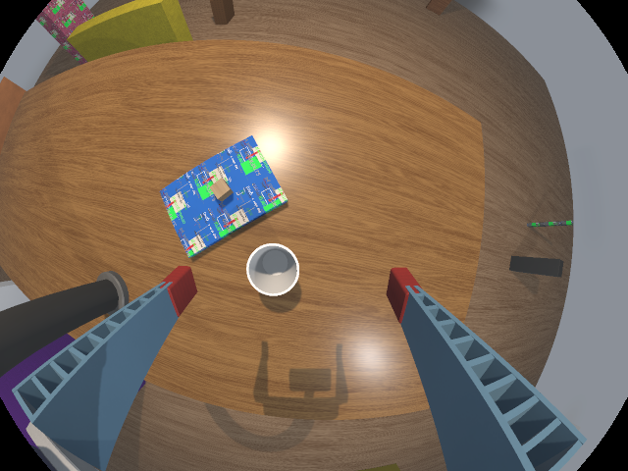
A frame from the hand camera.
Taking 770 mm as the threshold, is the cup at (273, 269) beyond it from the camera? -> No.
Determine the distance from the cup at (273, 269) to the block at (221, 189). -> Approximately 149 mm.
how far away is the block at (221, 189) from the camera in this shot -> It's roughly 300 mm from the lens.
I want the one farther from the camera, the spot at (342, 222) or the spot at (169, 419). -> Looks like the spot at (169, 419).
